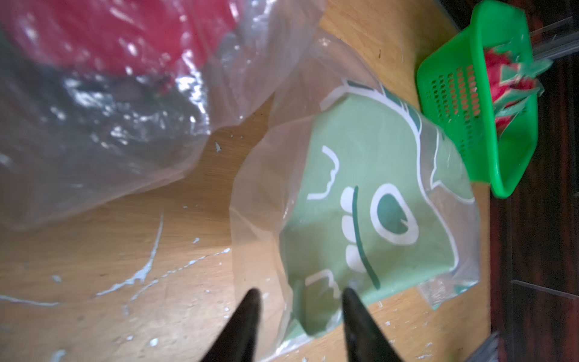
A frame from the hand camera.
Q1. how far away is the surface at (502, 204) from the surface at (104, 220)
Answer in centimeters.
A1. 84.0

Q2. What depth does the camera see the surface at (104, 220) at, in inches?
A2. 5.0

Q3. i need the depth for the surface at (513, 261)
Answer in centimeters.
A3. 55.3

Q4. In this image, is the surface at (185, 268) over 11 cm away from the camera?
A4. Yes.

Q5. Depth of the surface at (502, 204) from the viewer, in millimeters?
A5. 578

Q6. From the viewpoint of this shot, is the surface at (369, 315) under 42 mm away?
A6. No.

